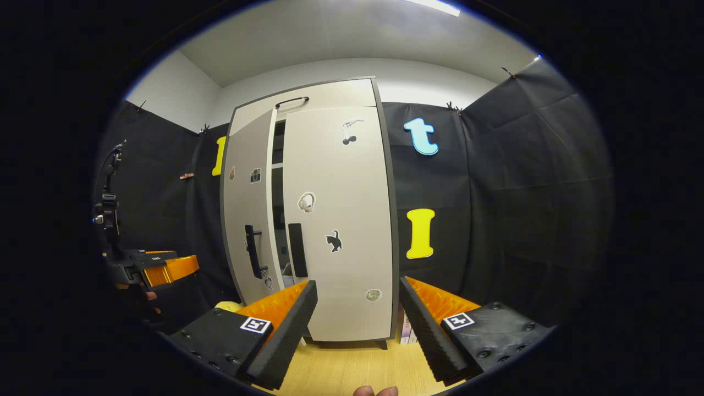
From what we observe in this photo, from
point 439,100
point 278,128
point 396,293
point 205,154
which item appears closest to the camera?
point 396,293

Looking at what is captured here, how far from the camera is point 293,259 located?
1.348 ft

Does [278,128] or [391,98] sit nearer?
[278,128]

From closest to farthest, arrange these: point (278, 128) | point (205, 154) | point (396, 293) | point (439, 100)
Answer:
point (396, 293) → point (278, 128) → point (205, 154) → point (439, 100)

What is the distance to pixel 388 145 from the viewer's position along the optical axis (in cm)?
43.7

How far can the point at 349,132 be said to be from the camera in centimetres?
43.7

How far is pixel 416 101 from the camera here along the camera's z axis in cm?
107.5

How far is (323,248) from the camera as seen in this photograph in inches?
16.53

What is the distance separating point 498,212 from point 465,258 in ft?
1.327

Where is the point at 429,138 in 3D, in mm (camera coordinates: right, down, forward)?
(497, -476, 1011)

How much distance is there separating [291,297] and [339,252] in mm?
314

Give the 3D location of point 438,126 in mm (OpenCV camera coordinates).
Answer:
(591, -598, 1025)

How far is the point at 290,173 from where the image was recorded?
17.19 inches

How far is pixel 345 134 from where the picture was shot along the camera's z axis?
43.7 centimetres

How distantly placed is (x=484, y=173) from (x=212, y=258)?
70.71 inches

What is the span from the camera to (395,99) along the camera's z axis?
3.531 ft

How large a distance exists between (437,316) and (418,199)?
963 millimetres

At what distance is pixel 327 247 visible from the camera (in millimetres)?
420

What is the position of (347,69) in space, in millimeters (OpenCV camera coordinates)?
(-60, -1541, 1303)

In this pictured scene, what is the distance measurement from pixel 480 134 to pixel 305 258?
4.129ft

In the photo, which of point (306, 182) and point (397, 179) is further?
point (397, 179)

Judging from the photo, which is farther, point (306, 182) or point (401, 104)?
point (401, 104)

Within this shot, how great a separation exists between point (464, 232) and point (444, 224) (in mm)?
174
